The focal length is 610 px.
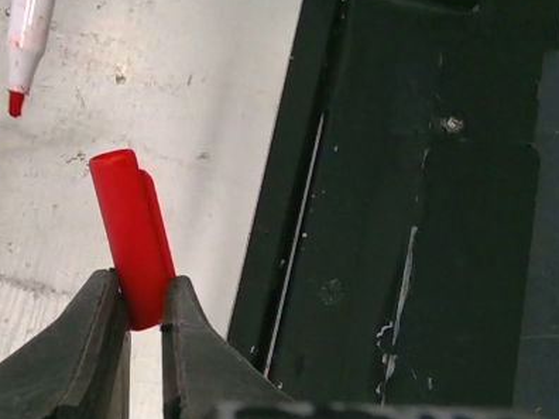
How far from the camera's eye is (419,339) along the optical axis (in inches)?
14.17

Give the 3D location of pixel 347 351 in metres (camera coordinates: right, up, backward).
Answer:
(0.036, -0.079, -0.350)

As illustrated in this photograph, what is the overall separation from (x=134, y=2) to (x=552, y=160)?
276 millimetres

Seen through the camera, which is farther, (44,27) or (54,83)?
(54,83)

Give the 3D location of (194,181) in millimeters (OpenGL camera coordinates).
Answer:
(-51, 17, -355)

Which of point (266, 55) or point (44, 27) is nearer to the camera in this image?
point (44, 27)

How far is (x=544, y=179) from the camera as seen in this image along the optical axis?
15.88 inches

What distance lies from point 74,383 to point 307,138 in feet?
1.029

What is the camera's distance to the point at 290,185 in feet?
1.215

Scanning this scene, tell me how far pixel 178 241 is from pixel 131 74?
10.8 centimetres

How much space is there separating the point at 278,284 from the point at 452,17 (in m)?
0.210

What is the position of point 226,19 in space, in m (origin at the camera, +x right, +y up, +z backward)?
(-0.035, 0.120, -0.388)

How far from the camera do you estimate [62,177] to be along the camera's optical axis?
33.8cm

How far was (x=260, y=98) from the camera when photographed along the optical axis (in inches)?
14.92

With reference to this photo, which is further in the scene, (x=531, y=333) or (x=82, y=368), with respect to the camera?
(x=531, y=333)

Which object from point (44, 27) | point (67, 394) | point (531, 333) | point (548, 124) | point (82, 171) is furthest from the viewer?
point (548, 124)

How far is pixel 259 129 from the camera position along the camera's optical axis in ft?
1.225

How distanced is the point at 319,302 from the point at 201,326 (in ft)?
0.831

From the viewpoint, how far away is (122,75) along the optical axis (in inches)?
14.25

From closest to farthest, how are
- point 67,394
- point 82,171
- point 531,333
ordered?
1. point 67,394
2. point 82,171
3. point 531,333

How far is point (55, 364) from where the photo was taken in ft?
0.275

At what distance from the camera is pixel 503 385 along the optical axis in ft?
1.194

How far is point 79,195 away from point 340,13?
0.207 metres
